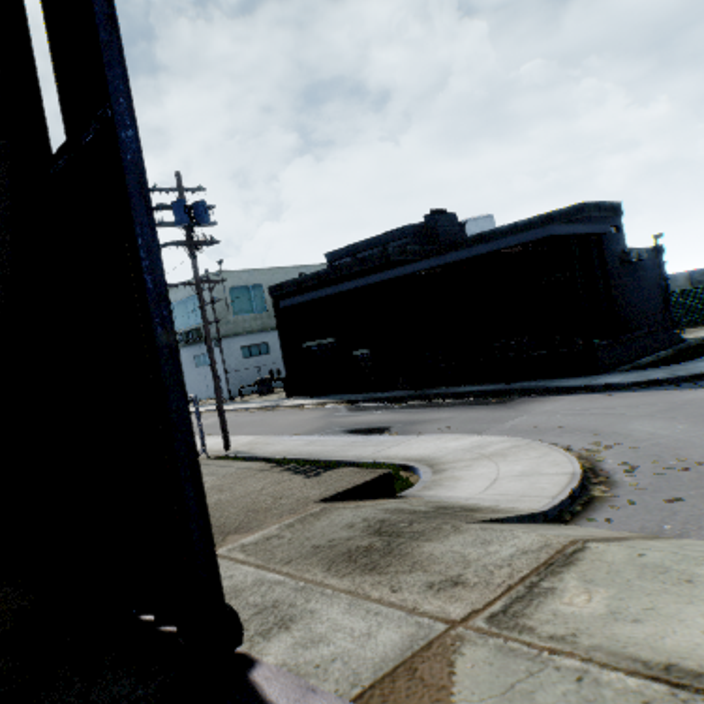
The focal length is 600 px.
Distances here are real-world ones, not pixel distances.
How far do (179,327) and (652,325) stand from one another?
34472 mm

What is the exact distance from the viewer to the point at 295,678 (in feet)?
15.9

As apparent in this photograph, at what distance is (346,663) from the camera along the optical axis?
509cm

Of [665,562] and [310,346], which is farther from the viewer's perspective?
[310,346]

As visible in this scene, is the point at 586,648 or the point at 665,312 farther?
the point at 665,312

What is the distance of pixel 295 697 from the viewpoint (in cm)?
459

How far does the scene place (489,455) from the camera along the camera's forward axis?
14108mm

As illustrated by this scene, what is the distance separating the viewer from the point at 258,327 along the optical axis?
48.3 meters

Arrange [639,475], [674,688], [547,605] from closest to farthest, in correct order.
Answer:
[674,688] < [547,605] < [639,475]

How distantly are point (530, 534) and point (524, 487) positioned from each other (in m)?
3.83

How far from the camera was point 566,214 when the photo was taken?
2859cm

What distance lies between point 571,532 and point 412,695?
4.39 meters

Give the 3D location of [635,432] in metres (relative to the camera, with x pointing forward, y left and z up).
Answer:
(15.04, -6.45, -1.89)

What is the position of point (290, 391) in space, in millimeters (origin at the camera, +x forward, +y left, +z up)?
(37380, 4048, -2495)

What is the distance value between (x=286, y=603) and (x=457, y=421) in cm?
1464

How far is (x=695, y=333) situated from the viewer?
3521 cm

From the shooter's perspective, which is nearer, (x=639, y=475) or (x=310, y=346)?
(x=639, y=475)

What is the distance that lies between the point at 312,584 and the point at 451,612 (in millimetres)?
1744

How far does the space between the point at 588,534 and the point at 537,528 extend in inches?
24.3

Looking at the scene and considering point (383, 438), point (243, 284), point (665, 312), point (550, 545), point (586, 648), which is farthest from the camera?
point (243, 284)

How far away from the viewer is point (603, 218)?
2932 cm

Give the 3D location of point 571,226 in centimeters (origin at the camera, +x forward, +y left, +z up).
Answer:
(2495, -835, 489)

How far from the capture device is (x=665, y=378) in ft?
70.1
